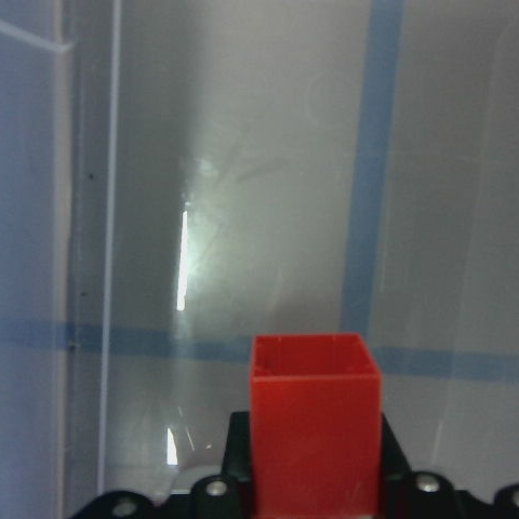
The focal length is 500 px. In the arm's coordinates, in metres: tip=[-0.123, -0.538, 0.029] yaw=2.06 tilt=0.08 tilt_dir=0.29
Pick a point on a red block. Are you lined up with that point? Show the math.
Red block: at (315, 422)
Where the gripper would land: (306, 440)
Error right in the picture ~ 0.000 m
Error up in the picture ~ 0.023 m
Picture right, in the arm's axes = (cos(yaw), sin(yaw)) = (cos(2.06), sin(2.06)) = (-0.470, 0.883)
Picture up, in the arm's axes = (-sin(yaw), cos(yaw)) = (-0.883, -0.470)
Move = error right * picture right + error up * picture up = 0.000 * (-0.470, 0.883) + 0.023 * (-0.883, -0.470) = (-0.020, -0.011) m
New position = tip + move = (-0.123, -0.538) + (-0.020, -0.011) = (-0.143, -0.549) m
Length of the move = sqrt((-0.020)**2 + (-0.011)**2) = 0.023 m
Lined up (within 0.02 m)? 0.023 >= 0.02, so no
